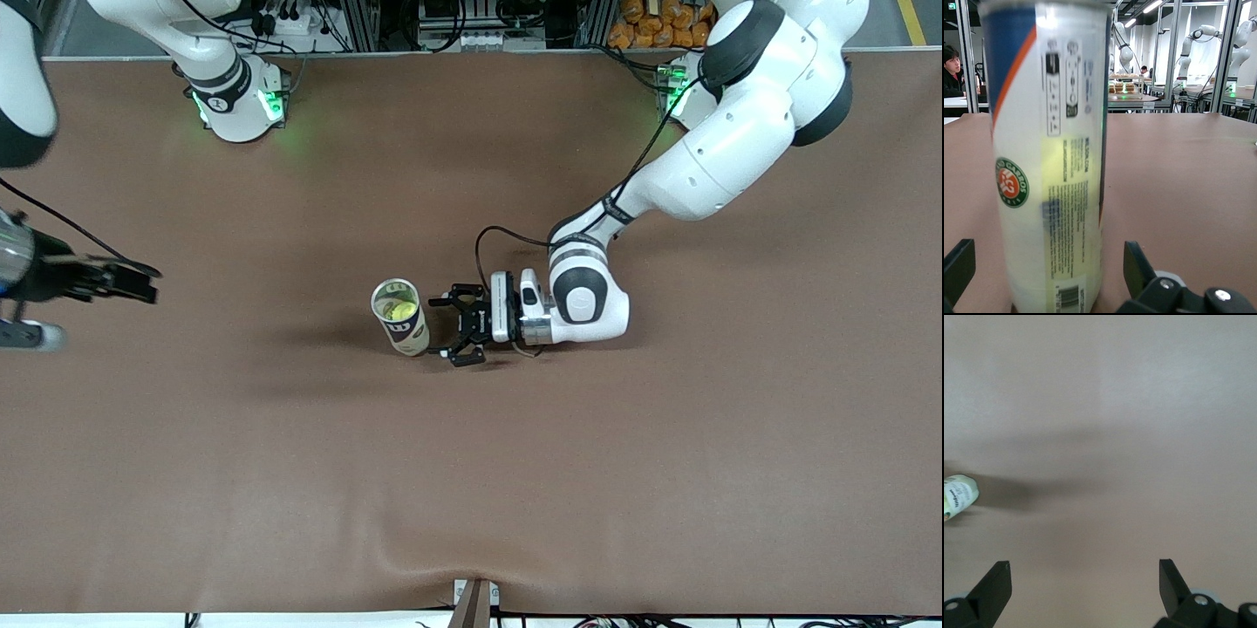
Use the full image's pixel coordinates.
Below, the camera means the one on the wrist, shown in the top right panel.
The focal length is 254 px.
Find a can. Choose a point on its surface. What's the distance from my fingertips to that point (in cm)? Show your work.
Where the fingertips would meet: at (1049, 254), depth ~ 16.4 cm
Can: at (1046, 157), depth ~ 13.3 cm
Ahead = object depth - fingertip depth = 13.3 - 16.4 = -3.1 cm
Right of the fingertips ~ 0.1 cm
Down from the fingertips ~ -6.4 cm
Straight-line distance = sqrt(ahead**2 + right**2 + down**2) = sqrt((-3.1)**2 + 0.1**2 + (-6.4)**2) = 7.1 cm
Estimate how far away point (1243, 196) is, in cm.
38.2
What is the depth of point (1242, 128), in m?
0.863
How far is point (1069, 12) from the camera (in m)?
0.115
